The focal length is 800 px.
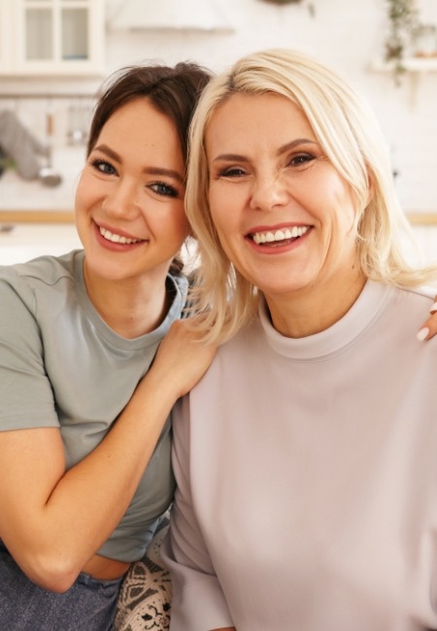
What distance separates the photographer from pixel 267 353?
145 centimetres

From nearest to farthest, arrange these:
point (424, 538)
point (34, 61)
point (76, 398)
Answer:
point (424, 538), point (76, 398), point (34, 61)

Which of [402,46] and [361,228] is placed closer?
[361,228]

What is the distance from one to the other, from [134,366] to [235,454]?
258 mm

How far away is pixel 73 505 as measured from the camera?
1.29m

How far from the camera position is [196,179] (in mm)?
1418

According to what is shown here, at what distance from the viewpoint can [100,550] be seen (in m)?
1.49

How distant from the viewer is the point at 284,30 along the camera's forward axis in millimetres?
4598

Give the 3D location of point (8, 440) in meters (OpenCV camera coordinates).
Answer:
(-0.34, 0.20, 1.28)

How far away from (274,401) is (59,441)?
37 cm

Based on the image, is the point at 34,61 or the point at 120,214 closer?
the point at 120,214

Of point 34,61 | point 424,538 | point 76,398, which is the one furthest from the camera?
point 34,61

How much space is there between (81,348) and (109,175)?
324 mm

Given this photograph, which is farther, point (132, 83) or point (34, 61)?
point (34, 61)

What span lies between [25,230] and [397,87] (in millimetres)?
2239

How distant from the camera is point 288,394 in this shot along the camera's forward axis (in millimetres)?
1373

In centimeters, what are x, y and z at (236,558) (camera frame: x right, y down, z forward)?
(3, 40, 132)

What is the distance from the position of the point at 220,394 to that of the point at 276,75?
22.4 inches

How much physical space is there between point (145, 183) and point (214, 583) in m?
0.73

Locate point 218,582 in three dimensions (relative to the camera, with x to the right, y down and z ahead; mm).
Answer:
(-1, 484, 1453)

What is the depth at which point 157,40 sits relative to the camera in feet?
15.3

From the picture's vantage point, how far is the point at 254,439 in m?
1.39

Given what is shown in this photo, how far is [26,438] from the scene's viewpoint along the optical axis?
51.0 inches
